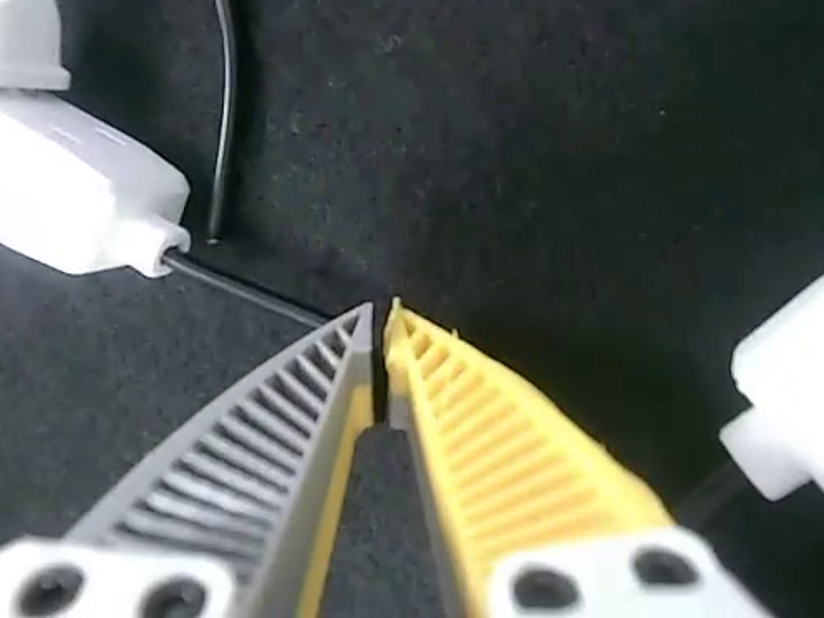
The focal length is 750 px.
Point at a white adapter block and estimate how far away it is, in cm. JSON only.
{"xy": [29, 169], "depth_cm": 13.1}
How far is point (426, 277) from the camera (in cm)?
13.5
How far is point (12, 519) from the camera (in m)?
0.164
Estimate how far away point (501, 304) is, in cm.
13.1
